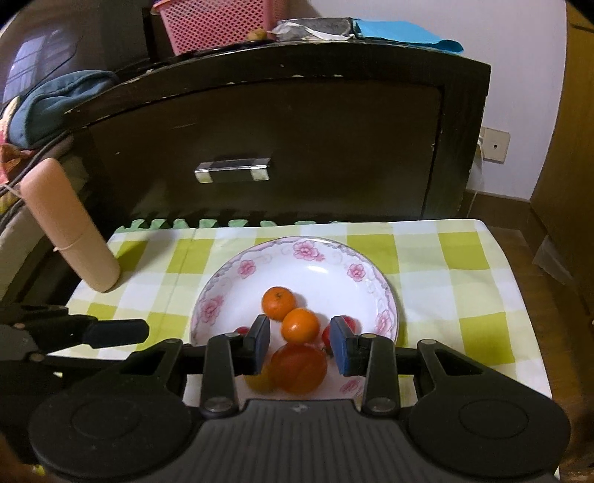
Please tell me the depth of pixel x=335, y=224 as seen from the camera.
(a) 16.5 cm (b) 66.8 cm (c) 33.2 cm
(c) 33.2 cm
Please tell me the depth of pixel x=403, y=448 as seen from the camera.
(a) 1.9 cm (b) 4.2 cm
(b) 4.2 cm
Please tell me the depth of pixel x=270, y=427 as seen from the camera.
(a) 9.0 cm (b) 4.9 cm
(b) 4.9 cm
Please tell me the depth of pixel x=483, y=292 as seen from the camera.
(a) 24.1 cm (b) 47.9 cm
(a) 24.1 cm
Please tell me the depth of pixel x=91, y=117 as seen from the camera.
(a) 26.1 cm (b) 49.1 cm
(a) 26.1 cm
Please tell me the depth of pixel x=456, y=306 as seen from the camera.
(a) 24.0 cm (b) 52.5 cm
(a) 24.0 cm
